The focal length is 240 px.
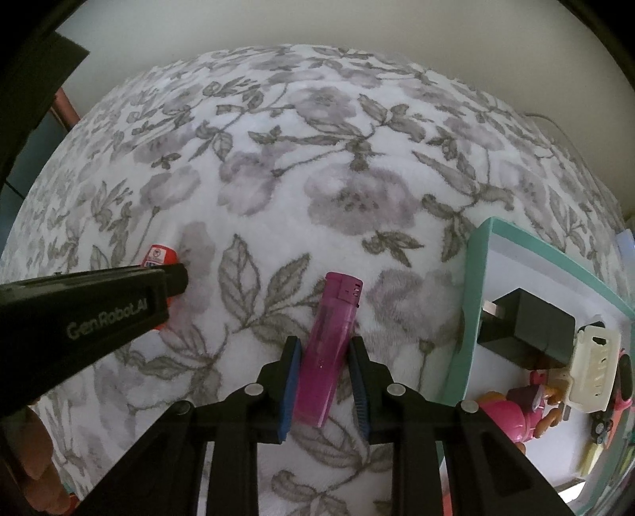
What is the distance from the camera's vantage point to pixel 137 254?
0.147m

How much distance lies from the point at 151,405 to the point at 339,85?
33.1 centimetres

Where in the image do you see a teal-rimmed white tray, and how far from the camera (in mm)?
[470,302], 114 mm

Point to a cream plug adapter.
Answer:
[595, 367]

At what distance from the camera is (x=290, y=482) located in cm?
10.1

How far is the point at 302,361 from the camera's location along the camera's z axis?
0.113 m

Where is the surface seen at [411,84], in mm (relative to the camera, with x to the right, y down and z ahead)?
(106, -231, 207)

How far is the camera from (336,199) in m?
0.153

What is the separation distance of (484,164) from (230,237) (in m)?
0.216

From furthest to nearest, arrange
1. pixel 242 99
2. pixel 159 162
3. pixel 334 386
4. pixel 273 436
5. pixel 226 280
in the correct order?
1. pixel 242 99
2. pixel 159 162
3. pixel 226 280
4. pixel 334 386
5. pixel 273 436

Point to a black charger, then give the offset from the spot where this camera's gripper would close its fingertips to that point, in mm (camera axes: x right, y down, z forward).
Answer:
(528,324), offset (99, -15, -43)

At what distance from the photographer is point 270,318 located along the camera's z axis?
0.131 m

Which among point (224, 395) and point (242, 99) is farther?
point (242, 99)

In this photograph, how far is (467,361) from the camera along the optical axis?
0.312 ft

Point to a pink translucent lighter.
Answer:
[328,349]

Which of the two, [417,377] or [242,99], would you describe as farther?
[242,99]

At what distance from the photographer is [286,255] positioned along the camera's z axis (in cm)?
14.2

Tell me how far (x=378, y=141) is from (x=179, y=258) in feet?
0.567

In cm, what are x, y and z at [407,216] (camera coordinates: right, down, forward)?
(5.6, -4.1, 14.8)

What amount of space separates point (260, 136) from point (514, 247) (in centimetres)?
21.1

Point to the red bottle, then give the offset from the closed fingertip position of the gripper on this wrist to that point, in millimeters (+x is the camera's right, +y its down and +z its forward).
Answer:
[159,254], offset (-101, -52, -2)

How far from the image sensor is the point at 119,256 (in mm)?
147
